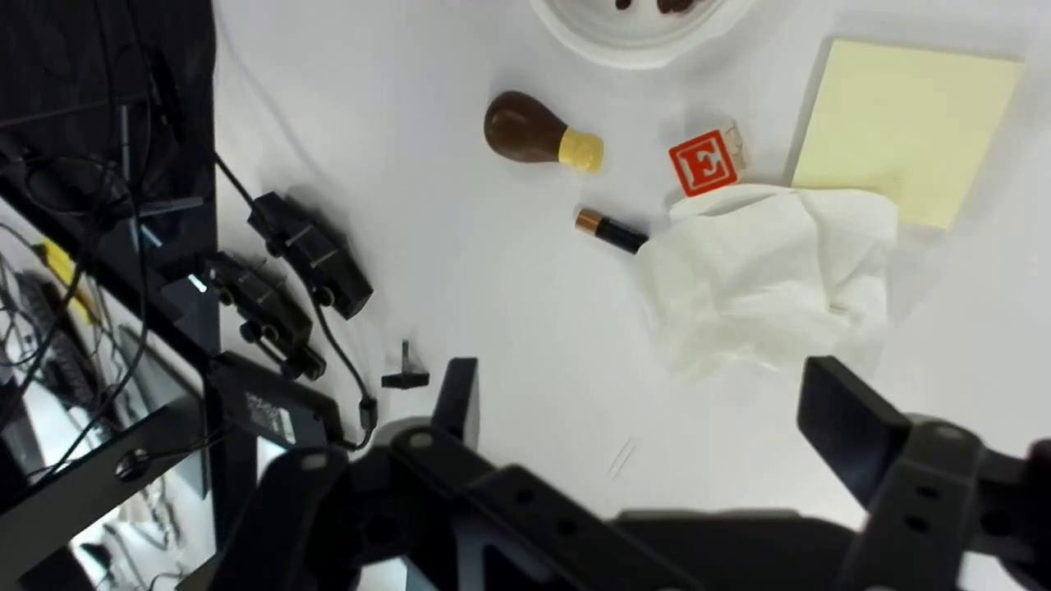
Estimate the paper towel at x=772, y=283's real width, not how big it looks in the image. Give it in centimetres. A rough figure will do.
14 centimetres.
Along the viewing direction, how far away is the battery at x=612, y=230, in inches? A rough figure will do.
15 inches.
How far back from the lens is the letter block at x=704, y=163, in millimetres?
321 millimetres.
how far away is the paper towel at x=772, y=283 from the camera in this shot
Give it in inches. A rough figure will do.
14 inches.
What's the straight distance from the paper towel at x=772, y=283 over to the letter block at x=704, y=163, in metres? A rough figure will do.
0.08 metres.
